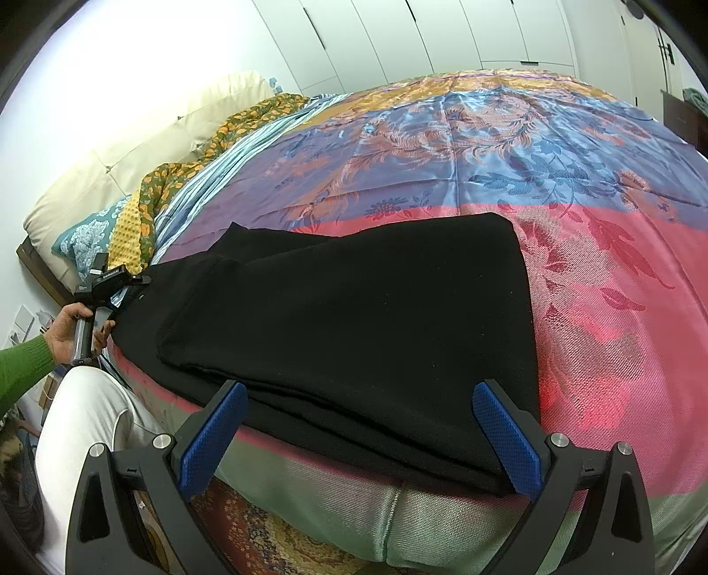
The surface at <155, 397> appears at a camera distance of 198 mm.
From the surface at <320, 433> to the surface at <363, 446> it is 24 mm.
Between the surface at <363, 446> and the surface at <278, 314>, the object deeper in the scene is the surface at <278, 314>.
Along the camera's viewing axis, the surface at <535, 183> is 242 mm out.
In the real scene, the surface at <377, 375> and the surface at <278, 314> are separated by 94 mm, point to point.
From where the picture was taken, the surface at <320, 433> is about 129 mm away.
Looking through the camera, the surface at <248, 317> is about 203 mm away.
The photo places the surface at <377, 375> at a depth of 137 mm.
